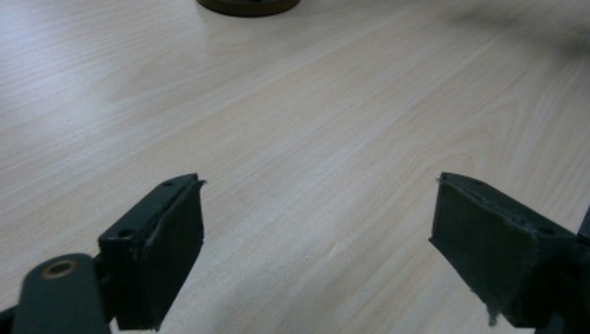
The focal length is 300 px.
<question>Need depth of the spot at 29,215 from the camera.</question>
<answer>That's 13.1 cm.</answer>
<question>What's the camera depth reading for the spot at 130,127?</question>
<answer>Maybe 17.0 cm.</answer>
<question>Which has more distance from the camera: the spot at 167,209 or the spot at 365,75?</question>
<answer>My answer is the spot at 365,75.</answer>
<question>I want the one farther from the camera, the spot at 63,170 or the spot at 145,258.</question>
<answer>The spot at 63,170, by depth.</answer>
<question>How far off is the spot at 561,202 from whoever took this picture?</question>
<answer>Roughly 15.6 cm.</answer>
<question>How far is it from the spot at 167,209 over to the spot at 130,127?</question>
<answer>Looks like 11.9 cm.</answer>
<question>What's the as-the-crow-flies distance from the spot at 145,258 to the spot at 365,75?</question>
<answer>approx 19.7 cm</answer>
<question>Roughly how far is the spot at 29,215 from the spot at 63,170 in the actual scene?</question>
<answer>Somewhere around 2.6 cm.</answer>
